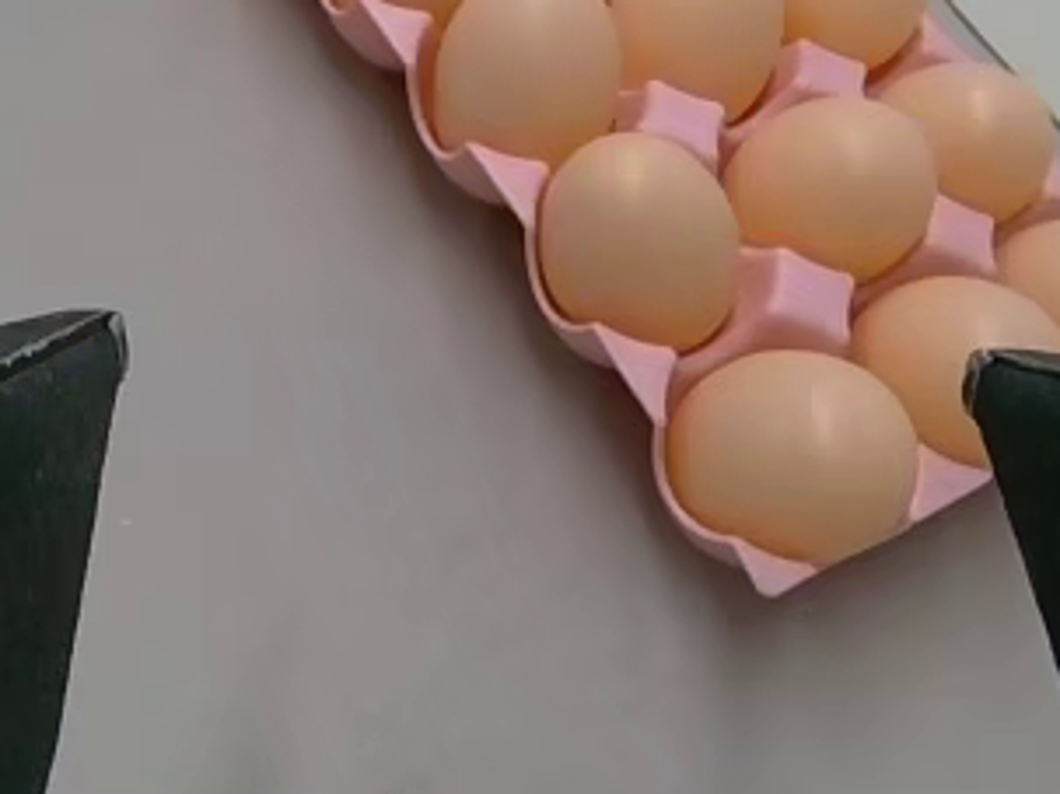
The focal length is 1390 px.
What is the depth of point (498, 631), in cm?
24.7
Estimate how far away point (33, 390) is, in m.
0.083
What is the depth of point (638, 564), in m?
0.264
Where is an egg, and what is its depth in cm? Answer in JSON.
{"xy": [792, 452], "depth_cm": 23.8}
